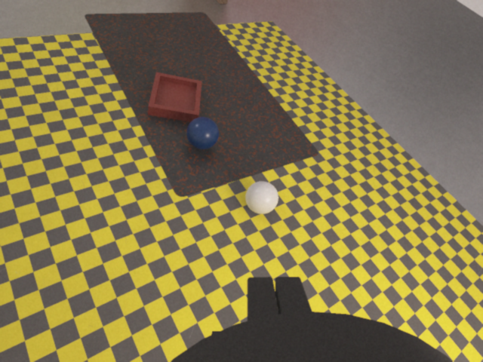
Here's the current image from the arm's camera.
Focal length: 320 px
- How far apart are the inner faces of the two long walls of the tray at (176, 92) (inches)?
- 2.2 inches
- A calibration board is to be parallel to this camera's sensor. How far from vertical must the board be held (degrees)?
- 50 deg
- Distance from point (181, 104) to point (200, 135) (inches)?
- 3.7 inches
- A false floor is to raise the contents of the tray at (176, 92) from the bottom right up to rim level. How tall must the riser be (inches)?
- 0.3 inches
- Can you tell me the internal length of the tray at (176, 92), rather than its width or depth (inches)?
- 2.6 inches
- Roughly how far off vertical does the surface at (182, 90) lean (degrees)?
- 90 deg
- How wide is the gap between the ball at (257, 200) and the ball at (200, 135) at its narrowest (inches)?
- 3.1 inches
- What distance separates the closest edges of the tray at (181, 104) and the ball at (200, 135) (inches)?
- 0.8 inches
